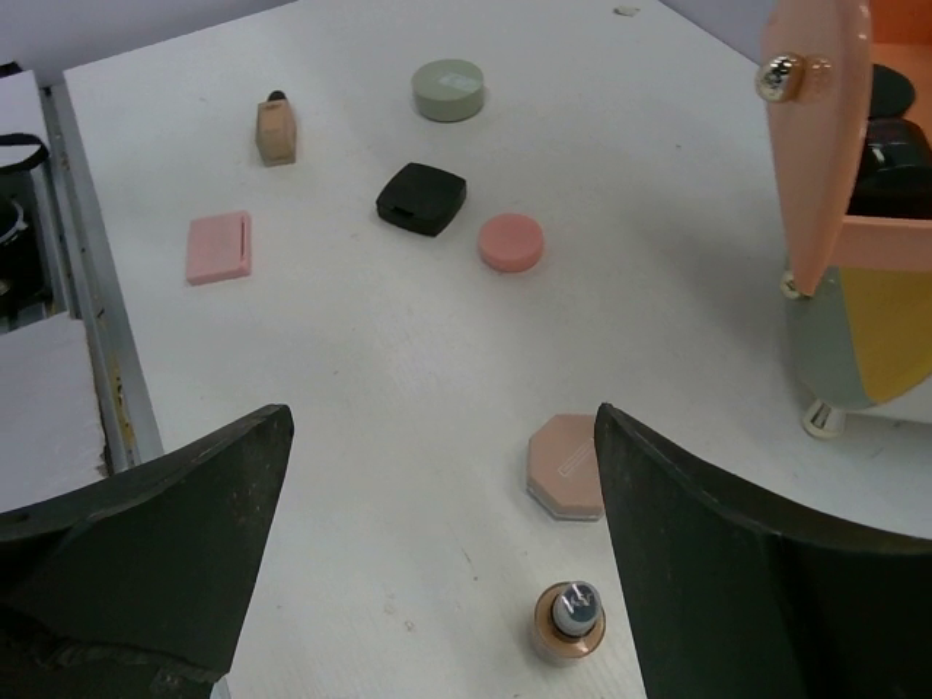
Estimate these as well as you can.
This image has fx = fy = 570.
In this image, is the metal knob at (x=779, y=76) less than 45 centimetres from the tips of the fingers?
Answer: yep
